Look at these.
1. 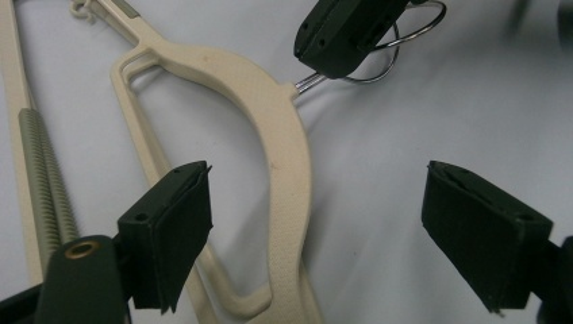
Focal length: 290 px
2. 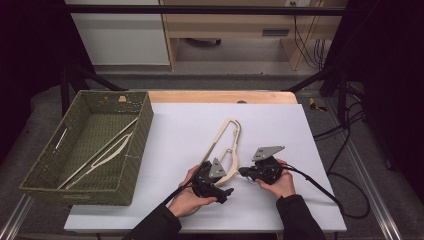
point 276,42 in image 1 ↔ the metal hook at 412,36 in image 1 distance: 0.083 metres
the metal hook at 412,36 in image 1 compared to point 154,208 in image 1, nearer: Point 154,208 in image 1
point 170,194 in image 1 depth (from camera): 0.076 metres
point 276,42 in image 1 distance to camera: 0.184 metres
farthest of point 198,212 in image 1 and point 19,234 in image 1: Point 19,234 in image 1
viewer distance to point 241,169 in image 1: 0.143 metres
